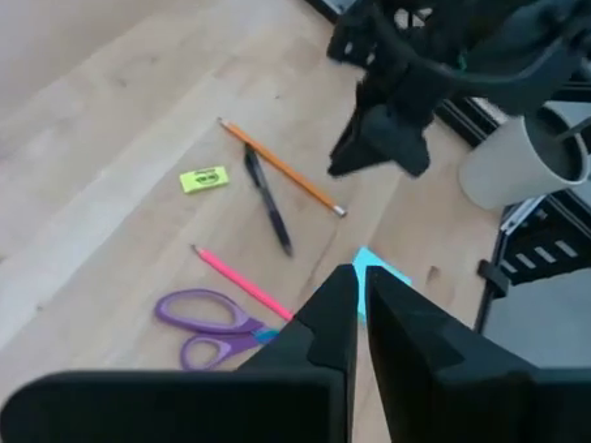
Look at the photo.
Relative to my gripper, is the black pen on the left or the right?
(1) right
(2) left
2

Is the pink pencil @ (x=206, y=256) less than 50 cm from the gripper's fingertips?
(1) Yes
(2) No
1

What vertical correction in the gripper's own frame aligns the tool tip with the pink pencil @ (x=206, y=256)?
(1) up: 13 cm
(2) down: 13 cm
2

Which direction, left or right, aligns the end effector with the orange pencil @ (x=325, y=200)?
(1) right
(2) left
2

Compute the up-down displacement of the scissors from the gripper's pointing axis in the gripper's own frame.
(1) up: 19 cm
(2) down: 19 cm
2

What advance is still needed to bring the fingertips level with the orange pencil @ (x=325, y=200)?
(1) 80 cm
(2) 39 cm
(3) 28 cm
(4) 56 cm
2

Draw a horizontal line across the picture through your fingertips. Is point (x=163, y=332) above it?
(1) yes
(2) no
2

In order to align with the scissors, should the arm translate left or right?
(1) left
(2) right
1

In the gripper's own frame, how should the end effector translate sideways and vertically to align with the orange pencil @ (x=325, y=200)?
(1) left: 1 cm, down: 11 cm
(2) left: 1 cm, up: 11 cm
1

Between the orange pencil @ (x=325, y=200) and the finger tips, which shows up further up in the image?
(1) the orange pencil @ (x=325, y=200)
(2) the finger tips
1

